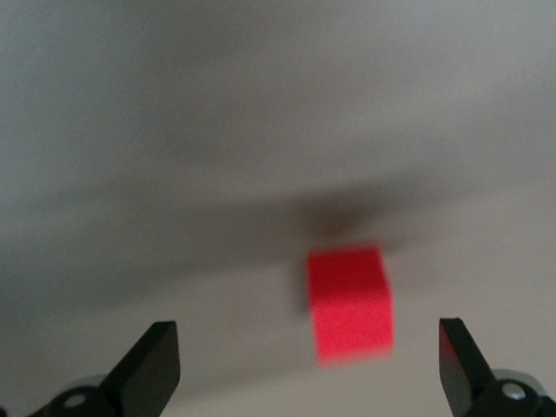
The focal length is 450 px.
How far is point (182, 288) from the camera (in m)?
0.20
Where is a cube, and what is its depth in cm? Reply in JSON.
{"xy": [349, 304], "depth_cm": 16.8}
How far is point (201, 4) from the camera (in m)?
0.15
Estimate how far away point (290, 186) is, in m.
0.18
